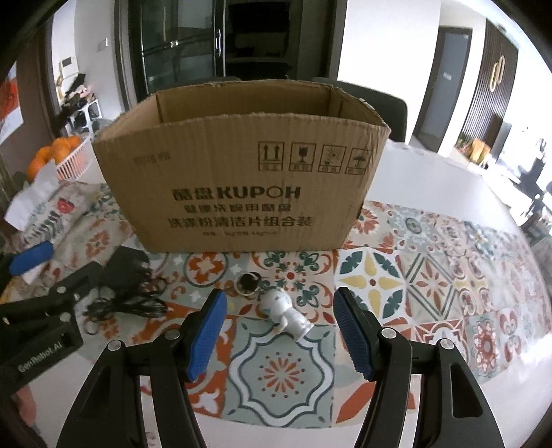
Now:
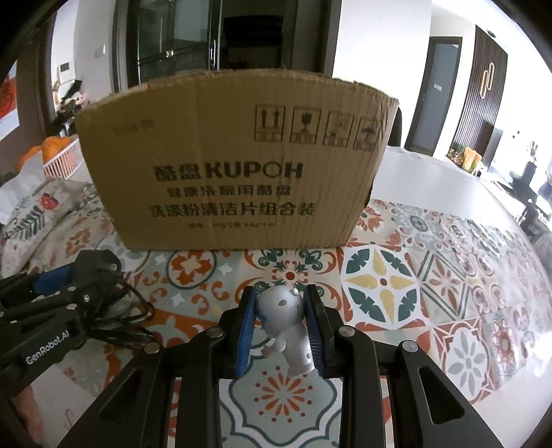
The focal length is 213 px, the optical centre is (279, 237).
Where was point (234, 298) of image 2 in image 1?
[243, 295]
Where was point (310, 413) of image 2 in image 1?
[302, 391]
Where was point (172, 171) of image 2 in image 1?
[188, 193]
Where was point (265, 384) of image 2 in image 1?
[267, 366]
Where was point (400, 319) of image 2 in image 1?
[385, 316]
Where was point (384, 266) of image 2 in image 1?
[375, 268]
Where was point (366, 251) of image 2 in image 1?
[360, 253]
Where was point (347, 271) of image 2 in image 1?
[341, 272]
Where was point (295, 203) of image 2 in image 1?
[295, 217]
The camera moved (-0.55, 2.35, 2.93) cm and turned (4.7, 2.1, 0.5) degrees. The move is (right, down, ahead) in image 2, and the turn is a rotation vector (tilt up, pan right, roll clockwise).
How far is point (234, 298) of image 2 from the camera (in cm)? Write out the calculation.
Same point in image 1: (243, 295)
Lens distortion: small
Corrected for the turn = (243, 295) rotated by (-4.7, -2.1, -0.5) degrees = (234, 315)
Parallax in y = 315 − 298 = 17 px
Pixels from centre = 315 − 237 = 78 px
Depth = (focal length × move down − pixels from centre × move ahead) ÷ parallax = (213 × 2.35 − 78 × 2.93) ÷ 17 = (500.55 − 228.54) ÷ 17 = 272.01 ÷ 17 = 16.0 cm
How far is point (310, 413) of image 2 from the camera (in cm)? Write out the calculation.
Same point in image 1: (302, 391)
Lens distortion: too large to triangulate
Depth by eye ≈ 10.6 cm
